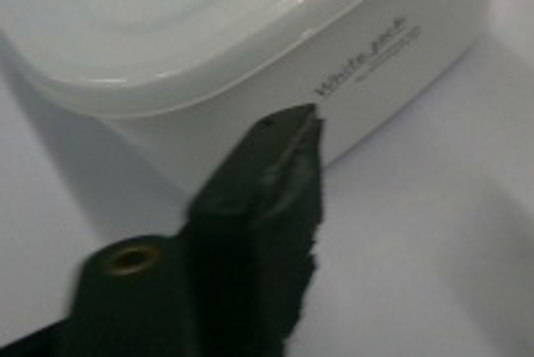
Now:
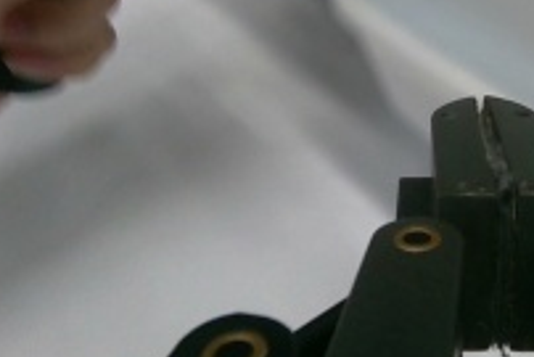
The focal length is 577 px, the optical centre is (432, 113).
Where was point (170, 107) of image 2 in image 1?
out of view
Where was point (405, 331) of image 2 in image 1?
on the gripper
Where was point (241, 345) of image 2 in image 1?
on the gripper
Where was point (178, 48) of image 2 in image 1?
out of view
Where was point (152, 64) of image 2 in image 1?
out of view
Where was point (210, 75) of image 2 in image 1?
out of view
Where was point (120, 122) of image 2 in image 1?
out of view
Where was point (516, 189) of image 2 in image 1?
on the gripper
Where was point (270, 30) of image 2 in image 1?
out of view
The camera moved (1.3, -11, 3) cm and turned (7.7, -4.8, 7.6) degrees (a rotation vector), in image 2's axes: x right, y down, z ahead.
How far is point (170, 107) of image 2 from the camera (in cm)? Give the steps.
Same point in image 1: out of view, so can't triangulate
Estimated depth ~ 26.7 cm
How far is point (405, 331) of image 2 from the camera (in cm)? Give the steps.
Same point in image 1: it moves with the camera, so can't triangulate
Estimated depth ~ 5.7 cm
